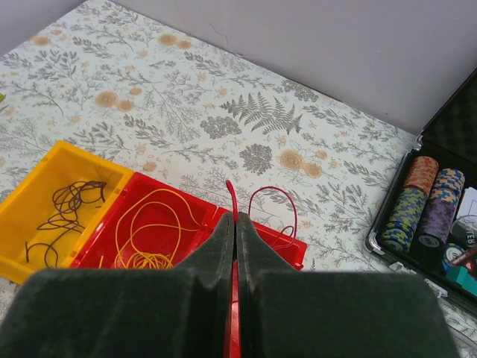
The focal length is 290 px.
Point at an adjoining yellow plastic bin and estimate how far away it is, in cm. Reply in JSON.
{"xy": [67, 164], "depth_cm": 41.0}
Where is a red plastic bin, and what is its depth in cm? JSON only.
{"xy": [156, 239], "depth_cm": 42.1}
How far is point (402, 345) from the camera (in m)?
0.029
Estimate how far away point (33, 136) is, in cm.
49.3
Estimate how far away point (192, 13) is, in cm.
59.6
